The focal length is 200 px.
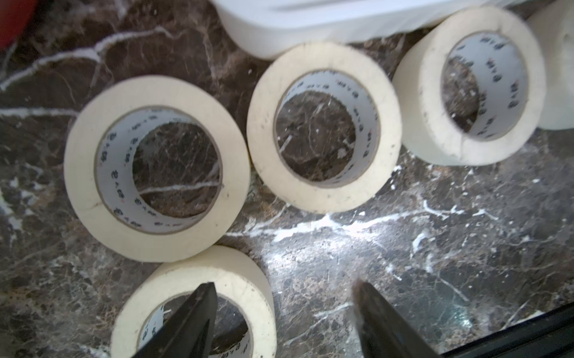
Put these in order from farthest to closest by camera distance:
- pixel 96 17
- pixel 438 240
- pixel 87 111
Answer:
pixel 438 240 > pixel 96 17 > pixel 87 111

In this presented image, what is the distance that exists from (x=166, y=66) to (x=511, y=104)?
29.3 cm

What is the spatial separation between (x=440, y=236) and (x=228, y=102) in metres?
0.238

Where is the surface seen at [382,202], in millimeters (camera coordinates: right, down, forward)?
(94, 22, 194)

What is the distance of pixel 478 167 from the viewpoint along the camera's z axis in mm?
205

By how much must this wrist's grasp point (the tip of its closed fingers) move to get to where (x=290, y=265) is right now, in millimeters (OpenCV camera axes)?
(5, 24, 90)

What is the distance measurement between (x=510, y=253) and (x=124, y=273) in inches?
14.98

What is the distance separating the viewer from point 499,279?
0.216m

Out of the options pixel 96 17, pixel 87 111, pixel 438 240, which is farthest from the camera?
pixel 438 240

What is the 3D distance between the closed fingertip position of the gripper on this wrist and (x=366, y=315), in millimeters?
36

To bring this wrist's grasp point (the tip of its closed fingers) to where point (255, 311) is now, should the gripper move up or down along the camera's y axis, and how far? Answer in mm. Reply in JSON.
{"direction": "down", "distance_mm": 41}

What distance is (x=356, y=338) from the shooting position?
0.652ft

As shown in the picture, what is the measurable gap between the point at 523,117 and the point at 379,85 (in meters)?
0.129

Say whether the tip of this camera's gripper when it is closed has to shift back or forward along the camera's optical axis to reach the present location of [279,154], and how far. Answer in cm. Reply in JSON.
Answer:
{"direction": "forward", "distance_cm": 4.7}

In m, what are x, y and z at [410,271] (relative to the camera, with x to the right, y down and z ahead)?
(0.126, 0.087, 0.202)

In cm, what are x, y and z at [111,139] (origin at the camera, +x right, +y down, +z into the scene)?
(-11.6, -2.4, 13.4)

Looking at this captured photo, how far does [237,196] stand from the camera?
0.141m

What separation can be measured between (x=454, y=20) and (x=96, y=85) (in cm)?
28.2

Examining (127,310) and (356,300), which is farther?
(356,300)

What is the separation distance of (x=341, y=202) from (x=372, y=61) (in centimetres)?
9.9

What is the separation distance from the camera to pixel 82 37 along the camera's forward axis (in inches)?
6.10

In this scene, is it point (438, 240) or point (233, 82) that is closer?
point (233, 82)

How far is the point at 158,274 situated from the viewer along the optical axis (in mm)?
138

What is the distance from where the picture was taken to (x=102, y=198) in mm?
130

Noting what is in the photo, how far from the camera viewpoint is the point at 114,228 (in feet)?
0.431

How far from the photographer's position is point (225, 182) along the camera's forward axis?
0.455ft
